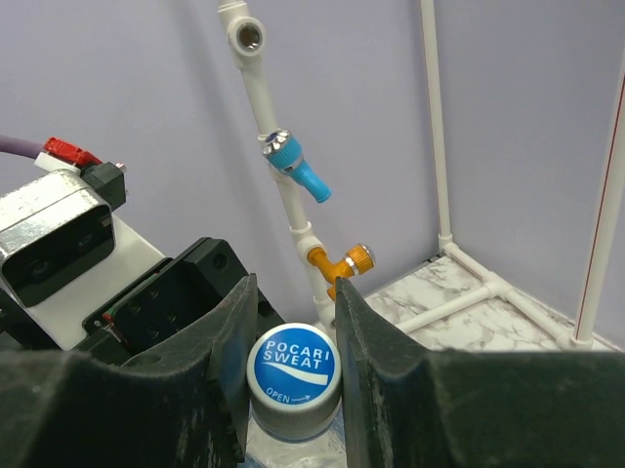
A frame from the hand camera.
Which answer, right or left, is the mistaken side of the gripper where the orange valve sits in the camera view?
Left.
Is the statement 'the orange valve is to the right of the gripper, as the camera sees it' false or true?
True.
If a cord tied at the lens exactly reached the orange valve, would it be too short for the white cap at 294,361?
No.
